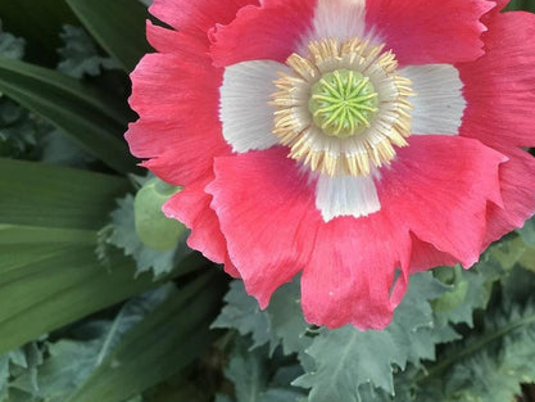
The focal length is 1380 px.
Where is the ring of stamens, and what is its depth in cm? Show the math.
Position in the image: (343, 107)
Endpoints: (273, 125), (412, 89)
Apparent span = sqrt((412 - 273)^2 + (125 - 89)^2) = 144 px
True span: about 3.7 cm
Distance from the camera = focal length * true span / apparent span = 1380 * 3.7 / 144 = 35.5 cm
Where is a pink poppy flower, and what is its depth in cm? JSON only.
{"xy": [347, 107], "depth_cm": 34.3}
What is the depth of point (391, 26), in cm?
34.3
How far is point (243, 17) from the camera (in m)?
0.310
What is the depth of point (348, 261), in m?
0.326
